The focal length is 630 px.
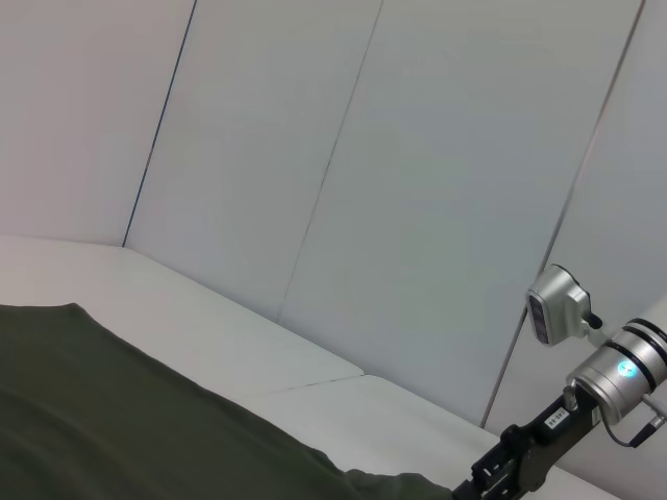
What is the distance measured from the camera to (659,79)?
81.0cm

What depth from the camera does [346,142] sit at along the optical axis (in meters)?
1.025

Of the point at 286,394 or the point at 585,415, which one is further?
the point at 286,394

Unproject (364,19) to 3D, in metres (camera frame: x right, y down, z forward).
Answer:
(0.061, -0.377, 1.025)

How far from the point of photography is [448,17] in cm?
95.4

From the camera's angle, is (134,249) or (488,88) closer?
(488,88)

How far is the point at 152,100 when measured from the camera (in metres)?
1.167

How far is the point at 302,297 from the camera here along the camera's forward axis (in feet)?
3.439

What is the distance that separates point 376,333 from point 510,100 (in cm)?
39.3

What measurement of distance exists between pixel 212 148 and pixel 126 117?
0.157 metres

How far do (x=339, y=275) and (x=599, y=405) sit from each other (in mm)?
522

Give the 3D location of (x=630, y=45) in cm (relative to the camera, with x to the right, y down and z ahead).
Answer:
(39.2, -27.0, 82.8)

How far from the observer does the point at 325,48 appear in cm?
105.4

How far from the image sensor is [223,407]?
2.087 feet

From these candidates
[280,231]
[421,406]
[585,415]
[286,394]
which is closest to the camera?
[585,415]

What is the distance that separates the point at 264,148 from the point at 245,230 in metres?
0.147

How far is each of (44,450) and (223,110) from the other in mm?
783

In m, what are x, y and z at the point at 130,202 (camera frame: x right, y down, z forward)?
(-0.369, -0.097, 1.203)

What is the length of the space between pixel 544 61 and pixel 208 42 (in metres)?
0.596

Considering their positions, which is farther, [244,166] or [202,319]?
[244,166]

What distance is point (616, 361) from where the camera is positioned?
21.92 inches

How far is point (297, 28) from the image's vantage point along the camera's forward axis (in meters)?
1.080

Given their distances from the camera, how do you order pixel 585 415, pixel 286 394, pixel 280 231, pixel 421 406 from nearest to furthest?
1. pixel 585 415
2. pixel 286 394
3. pixel 421 406
4. pixel 280 231
